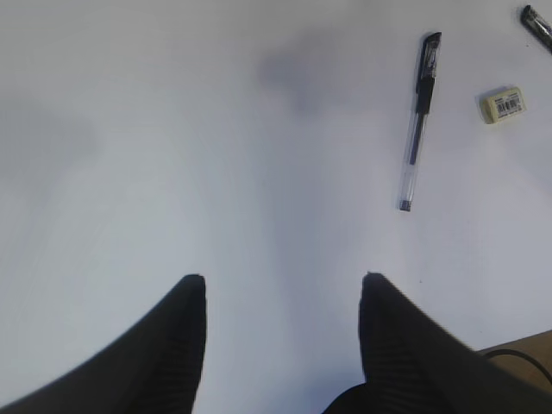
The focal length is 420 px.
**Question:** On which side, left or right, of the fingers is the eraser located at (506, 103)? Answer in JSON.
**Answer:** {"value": "right"}

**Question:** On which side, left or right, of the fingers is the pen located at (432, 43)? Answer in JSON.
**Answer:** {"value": "right"}

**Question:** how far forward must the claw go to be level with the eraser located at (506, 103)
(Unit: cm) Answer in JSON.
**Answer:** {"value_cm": 26.8}

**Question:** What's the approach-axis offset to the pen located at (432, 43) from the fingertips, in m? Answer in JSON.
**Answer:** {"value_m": 0.276}

